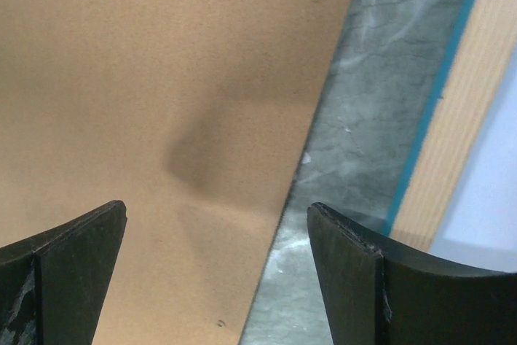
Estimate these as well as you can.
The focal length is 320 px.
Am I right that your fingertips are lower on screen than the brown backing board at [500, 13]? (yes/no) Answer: yes
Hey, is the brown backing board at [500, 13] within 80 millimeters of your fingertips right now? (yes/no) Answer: no
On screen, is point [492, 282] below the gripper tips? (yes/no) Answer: yes
